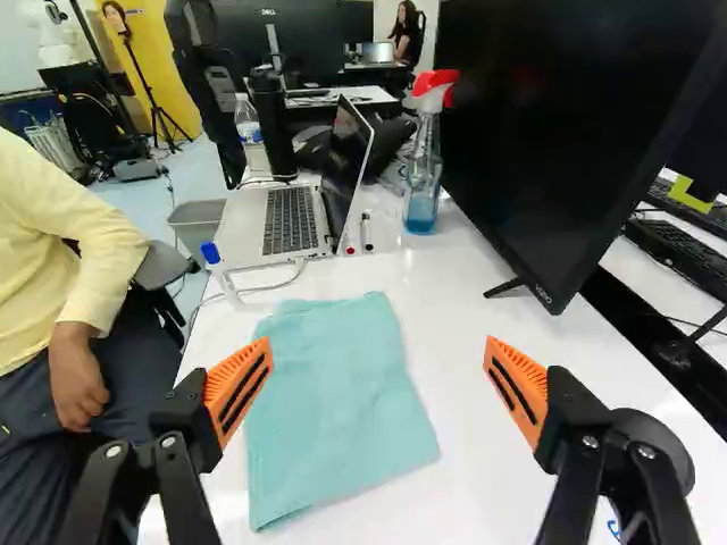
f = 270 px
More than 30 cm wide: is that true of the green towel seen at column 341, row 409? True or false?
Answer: false
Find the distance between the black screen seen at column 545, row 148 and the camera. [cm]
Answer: 31.9 cm from the camera.
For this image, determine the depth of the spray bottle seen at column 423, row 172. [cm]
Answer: 49.2 cm.
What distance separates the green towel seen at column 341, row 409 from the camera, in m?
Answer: Estimated at 0.291 m.
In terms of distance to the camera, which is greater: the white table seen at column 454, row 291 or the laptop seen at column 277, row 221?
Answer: Looks like the laptop.
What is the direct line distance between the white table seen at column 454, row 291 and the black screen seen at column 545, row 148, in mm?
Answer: Around 222 mm.
